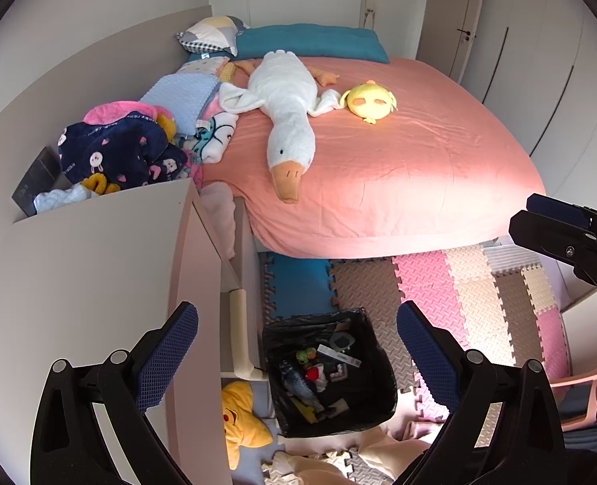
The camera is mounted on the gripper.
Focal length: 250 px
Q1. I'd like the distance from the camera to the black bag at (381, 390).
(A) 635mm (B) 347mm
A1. A

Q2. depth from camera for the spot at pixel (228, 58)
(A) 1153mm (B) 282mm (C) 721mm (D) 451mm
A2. A

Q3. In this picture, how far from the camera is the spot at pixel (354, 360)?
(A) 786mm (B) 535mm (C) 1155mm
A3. A

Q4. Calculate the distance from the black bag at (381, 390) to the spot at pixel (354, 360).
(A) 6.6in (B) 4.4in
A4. A

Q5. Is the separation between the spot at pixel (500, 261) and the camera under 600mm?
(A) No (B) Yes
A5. A

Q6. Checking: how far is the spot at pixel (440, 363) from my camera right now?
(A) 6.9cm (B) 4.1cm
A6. A

